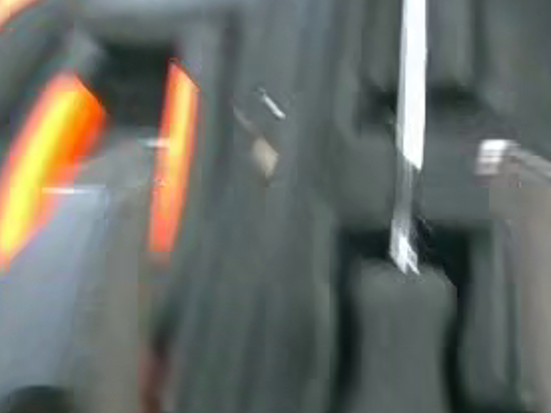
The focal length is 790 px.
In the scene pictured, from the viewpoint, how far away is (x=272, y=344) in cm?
14.4

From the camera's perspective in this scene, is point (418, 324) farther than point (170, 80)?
No

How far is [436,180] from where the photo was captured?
15.8 centimetres

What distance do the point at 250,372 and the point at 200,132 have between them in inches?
2.21

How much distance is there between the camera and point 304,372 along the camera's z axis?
145 mm

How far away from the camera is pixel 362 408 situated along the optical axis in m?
0.139

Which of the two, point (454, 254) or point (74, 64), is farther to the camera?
point (74, 64)

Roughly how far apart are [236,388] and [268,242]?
0.029 meters

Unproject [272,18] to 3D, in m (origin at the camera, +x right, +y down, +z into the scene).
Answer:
(-0.001, -0.045, 0.184)

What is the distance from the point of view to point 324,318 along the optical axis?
15.0 cm

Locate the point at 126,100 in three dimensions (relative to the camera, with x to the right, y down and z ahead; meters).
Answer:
(-0.039, -0.028, 0.203)

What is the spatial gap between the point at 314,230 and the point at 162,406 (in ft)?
0.142

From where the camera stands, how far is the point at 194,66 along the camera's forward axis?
0.185 m

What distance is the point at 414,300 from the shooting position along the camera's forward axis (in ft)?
0.478

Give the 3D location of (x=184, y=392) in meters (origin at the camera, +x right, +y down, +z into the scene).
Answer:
(-0.016, 0.033, 0.143)

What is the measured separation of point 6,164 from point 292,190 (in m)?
0.076

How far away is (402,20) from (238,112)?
48 mm

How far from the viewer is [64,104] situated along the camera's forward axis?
193 millimetres

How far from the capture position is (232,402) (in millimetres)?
141
